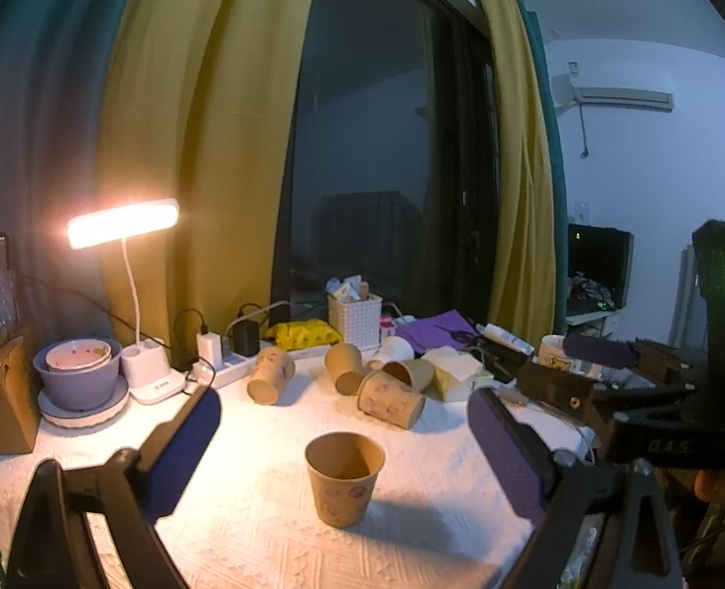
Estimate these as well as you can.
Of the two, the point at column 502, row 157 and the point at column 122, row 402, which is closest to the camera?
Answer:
point at column 122, row 402
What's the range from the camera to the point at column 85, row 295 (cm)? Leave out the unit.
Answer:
37.7
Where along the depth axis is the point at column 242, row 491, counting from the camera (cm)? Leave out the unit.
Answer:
27.9
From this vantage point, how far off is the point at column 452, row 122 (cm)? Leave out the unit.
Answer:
115.5
